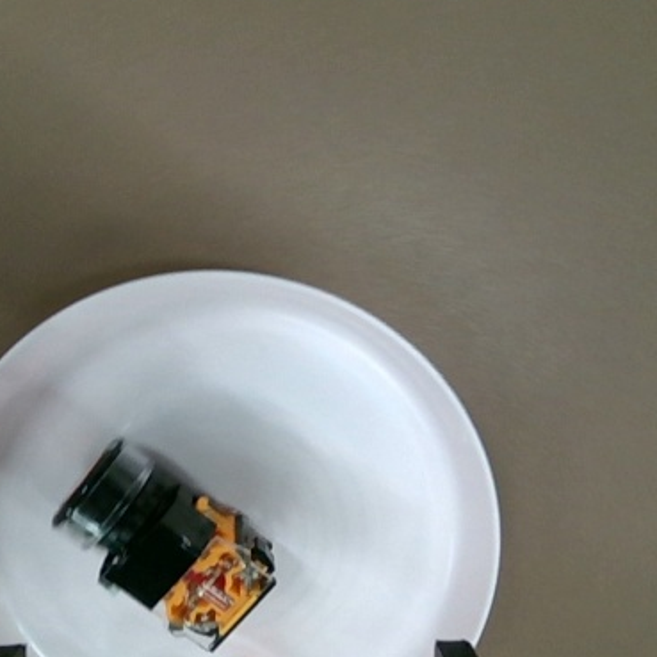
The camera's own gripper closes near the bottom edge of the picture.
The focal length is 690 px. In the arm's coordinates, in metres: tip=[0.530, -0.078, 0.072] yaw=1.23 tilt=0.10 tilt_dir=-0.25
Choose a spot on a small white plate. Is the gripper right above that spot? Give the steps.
Small white plate: at (294, 408)
Going straight down, the gripper lands at: (238, 562)
Offset right in the picture ≈ 0.019 m
Offset up in the picture ≈ 0.043 m
Picture right, in the arm's axes = (cos(yaw), sin(yaw)) = (cos(1.23), sin(1.23)) = (0.334, 0.942)
Picture up, in the arm's axes = (-sin(yaw), cos(yaw)) = (-0.942, 0.334)
Move = offset right × picture right + offset up × picture up = 0.019 × (0.334, 0.942) + 0.043 × (-0.942, 0.334) = (-0.034, 0.032) m
New position = tip + move = (0.530, -0.078) + (-0.034, 0.032) = (0.496, -0.046) m
Length of the move = √((-0.034)² + 0.032²) = 0.047 m
Lined up (within 0.02 m)? 0.047 ≥ 0.02, so no
